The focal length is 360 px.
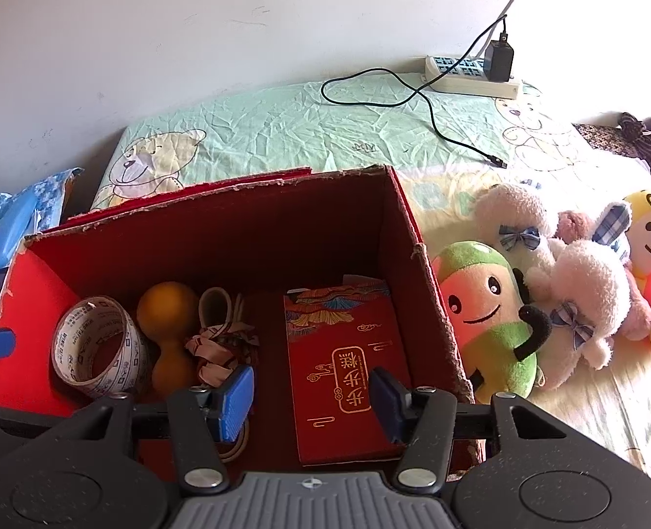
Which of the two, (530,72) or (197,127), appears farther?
(530,72)

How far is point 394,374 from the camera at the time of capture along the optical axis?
240 millimetres

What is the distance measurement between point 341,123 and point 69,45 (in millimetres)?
491

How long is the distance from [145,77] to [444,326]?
0.621 metres

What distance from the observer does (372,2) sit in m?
0.488

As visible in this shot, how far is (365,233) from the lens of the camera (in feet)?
0.929

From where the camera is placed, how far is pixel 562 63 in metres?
0.593

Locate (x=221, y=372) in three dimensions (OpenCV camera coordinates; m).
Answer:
(-0.074, 0.076, 0.242)

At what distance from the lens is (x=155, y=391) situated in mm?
278

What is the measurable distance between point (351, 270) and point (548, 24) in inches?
27.32

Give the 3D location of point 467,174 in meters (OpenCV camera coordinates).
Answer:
(0.179, -0.114, 0.425)

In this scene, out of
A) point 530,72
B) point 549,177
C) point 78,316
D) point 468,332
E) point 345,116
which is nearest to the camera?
point 468,332

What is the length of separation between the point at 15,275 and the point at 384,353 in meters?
0.293

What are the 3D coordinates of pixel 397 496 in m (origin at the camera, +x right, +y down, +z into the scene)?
(0.012, 0.038, 0.050)

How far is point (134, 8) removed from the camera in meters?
0.412

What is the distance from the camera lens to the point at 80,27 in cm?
40.0

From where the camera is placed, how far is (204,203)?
0.778ft

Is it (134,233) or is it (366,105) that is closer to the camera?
(134,233)

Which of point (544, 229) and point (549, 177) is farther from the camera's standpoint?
point (549, 177)

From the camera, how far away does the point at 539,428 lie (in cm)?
7.0

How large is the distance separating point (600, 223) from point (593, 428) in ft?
0.594

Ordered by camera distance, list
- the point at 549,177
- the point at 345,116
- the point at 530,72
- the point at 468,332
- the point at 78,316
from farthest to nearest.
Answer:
1. the point at 530,72
2. the point at 345,116
3. the point at 549,177
4. the point at 78,316
5. the point at 468,332

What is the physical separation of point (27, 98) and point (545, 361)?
33.84 inches
